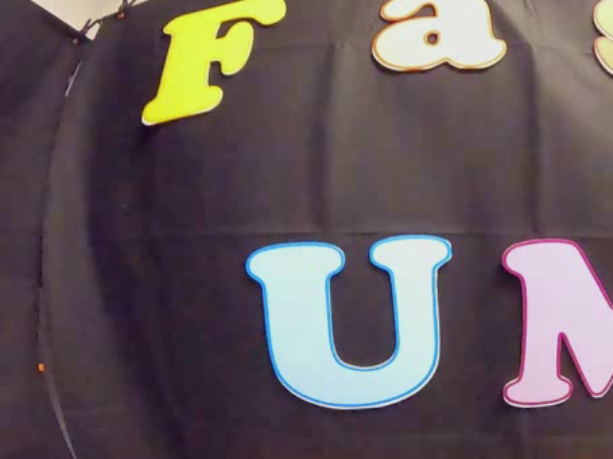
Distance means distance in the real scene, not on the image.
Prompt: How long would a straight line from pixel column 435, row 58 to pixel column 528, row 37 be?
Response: About 14.7 centimetres.

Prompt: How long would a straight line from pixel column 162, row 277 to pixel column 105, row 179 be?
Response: About 25.3 centimetres.

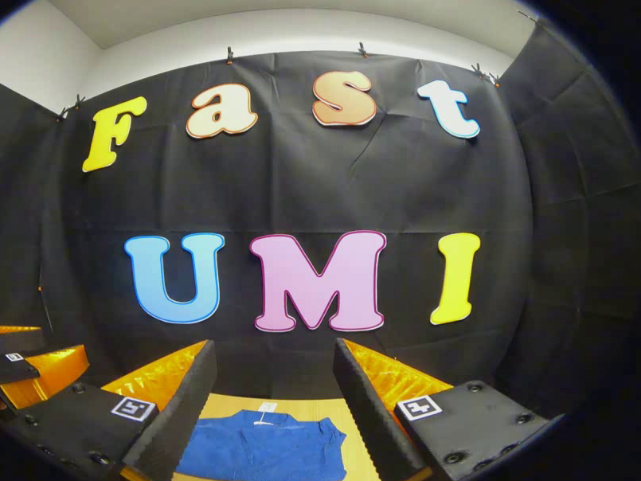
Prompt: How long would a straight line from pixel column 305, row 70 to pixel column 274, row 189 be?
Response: About 49.0 centimetres.

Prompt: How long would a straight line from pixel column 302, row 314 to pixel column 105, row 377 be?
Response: About 82.5 centimetres.

